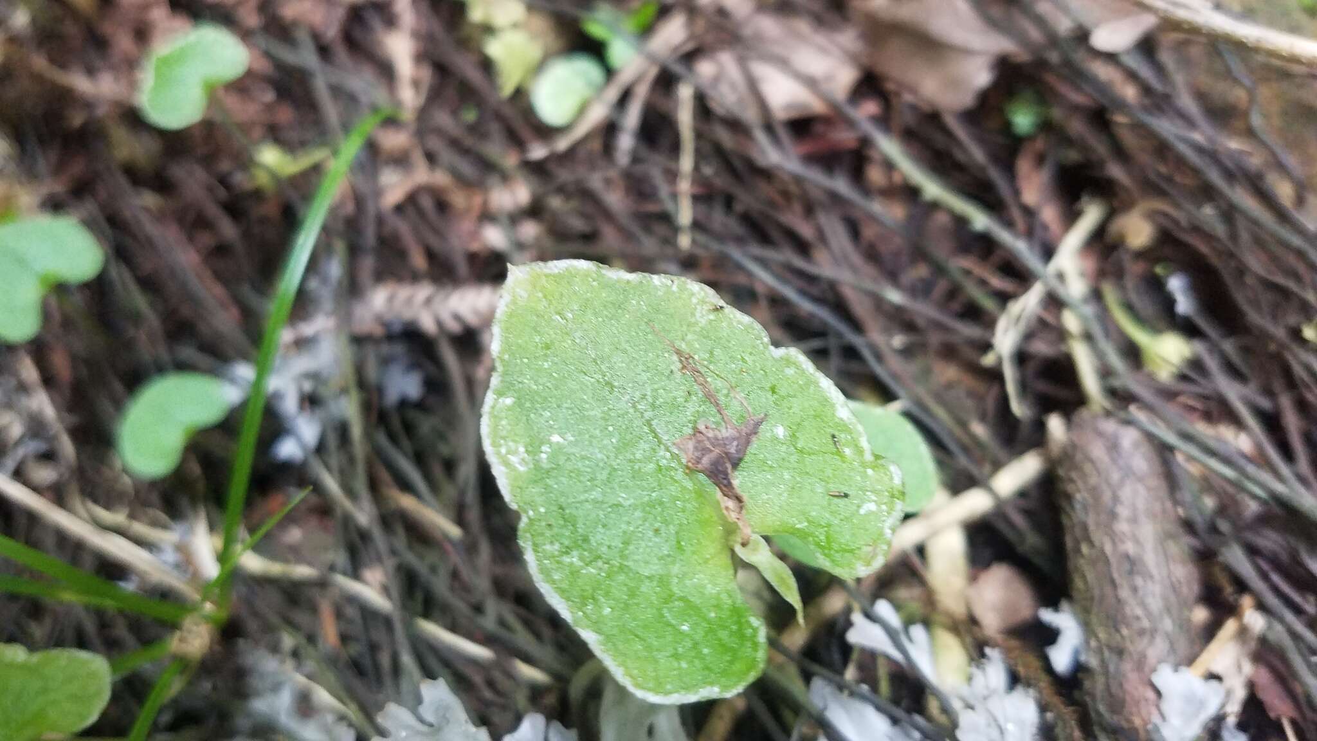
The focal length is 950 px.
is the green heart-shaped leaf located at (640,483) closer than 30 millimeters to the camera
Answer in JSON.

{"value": false}

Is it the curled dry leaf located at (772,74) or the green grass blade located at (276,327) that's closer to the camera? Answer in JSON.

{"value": "green grass blade"}

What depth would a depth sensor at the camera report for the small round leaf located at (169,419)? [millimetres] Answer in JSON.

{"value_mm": 71}

